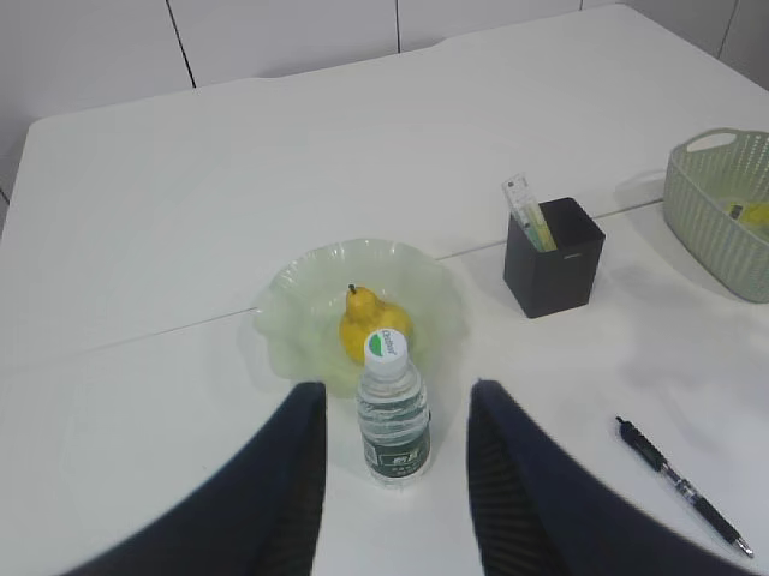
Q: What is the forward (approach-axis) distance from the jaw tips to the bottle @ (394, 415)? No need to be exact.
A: 28cm.
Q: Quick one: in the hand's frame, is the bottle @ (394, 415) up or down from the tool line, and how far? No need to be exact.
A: 19cm down.
